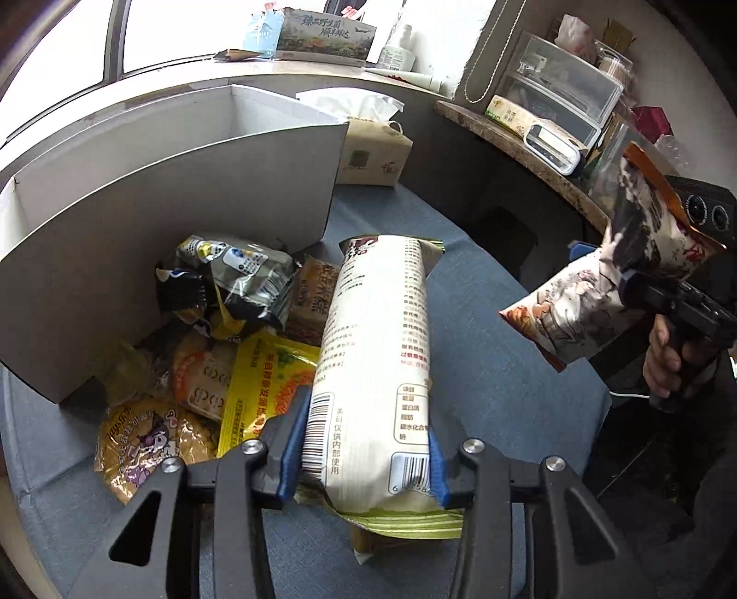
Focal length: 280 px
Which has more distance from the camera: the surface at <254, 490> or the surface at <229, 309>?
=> the surface at <229, 309>
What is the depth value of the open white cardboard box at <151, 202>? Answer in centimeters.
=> 10.8 centimeters
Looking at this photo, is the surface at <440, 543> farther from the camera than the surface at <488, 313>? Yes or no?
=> no
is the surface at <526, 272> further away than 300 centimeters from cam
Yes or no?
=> no
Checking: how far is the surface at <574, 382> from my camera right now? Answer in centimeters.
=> 25.1 centimeters
